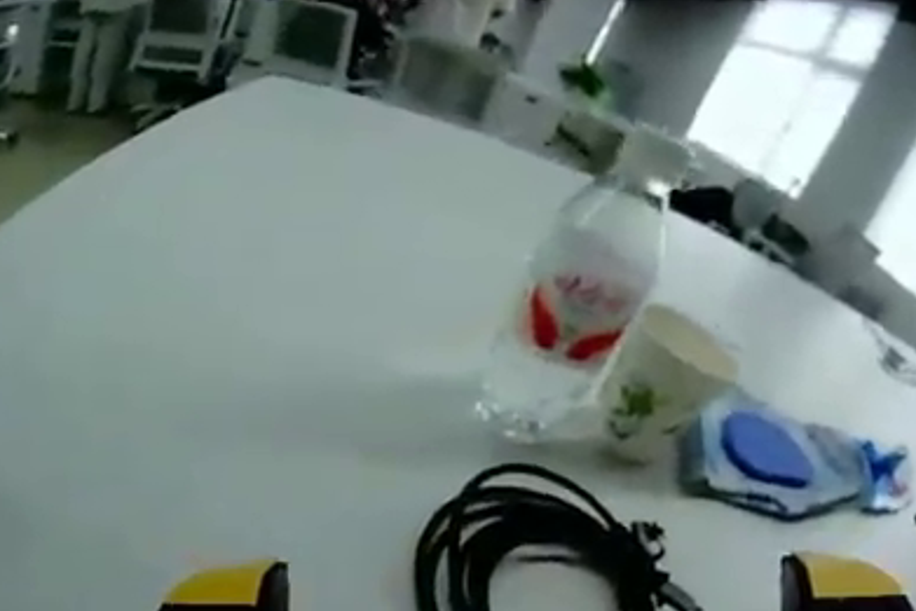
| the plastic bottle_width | 5.6 centimetres |
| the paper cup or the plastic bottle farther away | The paper cup |
